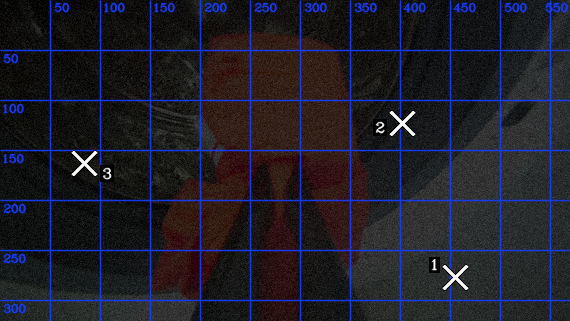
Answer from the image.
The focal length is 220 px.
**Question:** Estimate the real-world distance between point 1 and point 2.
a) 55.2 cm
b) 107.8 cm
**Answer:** a)

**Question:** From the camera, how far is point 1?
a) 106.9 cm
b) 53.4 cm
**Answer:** b)

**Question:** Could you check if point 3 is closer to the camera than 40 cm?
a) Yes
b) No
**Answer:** a)

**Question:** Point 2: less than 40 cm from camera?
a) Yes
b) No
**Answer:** a)

